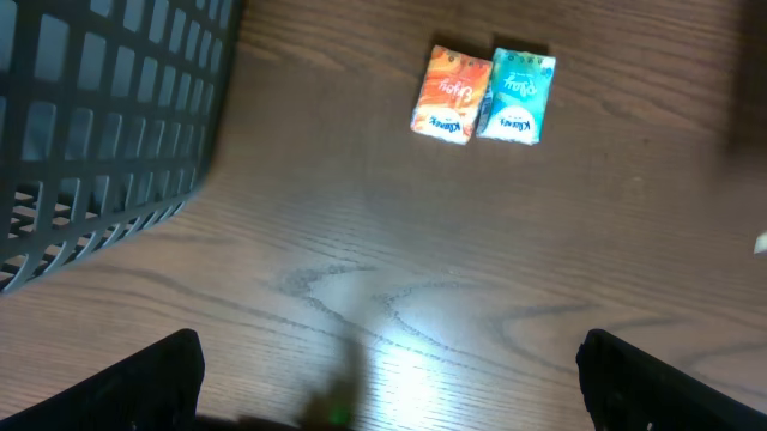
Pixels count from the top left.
the green packet at (512, 113) offset from gripper (L/R) (centimeters; use signs: + is right): +10.7
the orange packet at (457, 78) fingertip range (centimeters): 28.9
up/down move to align with the green packet at (512, 113) (tool frame) (centimeters; positive means down): -0.5
forward gap from the fingertips along the tool axis to the green packet at (512, 113) (centimeters): 26.5
